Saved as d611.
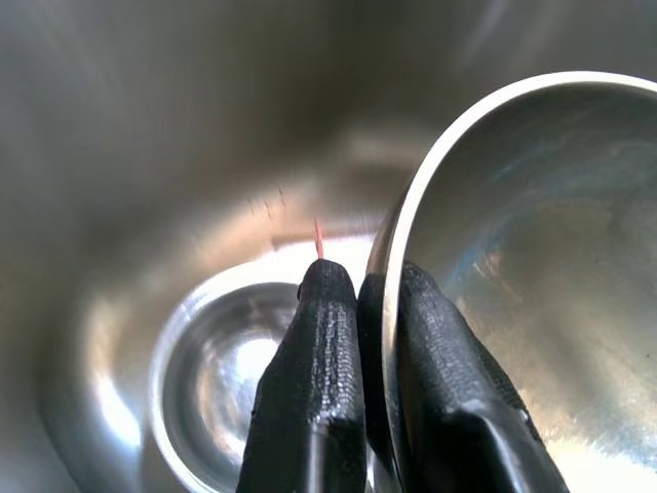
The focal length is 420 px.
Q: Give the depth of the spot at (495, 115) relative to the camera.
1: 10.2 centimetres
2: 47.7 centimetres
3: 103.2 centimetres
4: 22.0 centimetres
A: 1
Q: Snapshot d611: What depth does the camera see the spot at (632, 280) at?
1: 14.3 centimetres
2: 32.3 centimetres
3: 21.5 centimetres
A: 1
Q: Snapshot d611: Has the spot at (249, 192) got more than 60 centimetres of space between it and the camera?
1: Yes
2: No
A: 2
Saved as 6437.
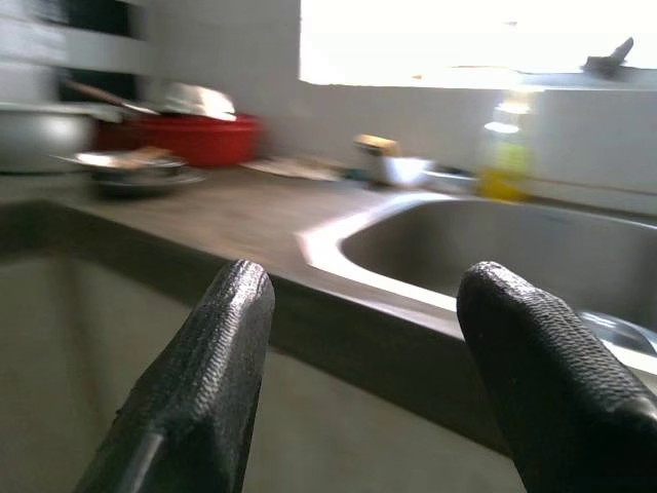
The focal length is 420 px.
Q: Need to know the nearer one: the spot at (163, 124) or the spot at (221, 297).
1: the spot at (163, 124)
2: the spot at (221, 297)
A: 2
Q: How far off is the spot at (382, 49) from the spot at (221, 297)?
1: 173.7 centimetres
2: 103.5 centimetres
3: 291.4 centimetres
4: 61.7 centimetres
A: 2
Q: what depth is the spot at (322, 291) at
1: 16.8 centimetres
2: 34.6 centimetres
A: 2
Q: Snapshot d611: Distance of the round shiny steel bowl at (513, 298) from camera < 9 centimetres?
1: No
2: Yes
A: 1
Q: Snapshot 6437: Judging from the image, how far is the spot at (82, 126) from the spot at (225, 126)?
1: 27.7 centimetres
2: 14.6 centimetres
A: 1
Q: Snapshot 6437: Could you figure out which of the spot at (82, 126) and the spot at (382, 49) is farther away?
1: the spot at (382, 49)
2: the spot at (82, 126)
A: 1
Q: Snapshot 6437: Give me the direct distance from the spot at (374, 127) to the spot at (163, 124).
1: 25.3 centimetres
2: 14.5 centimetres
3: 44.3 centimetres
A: 3
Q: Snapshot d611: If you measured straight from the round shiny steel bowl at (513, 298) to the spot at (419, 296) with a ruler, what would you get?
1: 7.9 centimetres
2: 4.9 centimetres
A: 1
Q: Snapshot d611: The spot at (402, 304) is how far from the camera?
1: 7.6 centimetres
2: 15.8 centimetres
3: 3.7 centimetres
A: 1
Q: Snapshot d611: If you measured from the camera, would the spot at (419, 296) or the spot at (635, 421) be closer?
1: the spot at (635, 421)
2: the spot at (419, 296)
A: 2
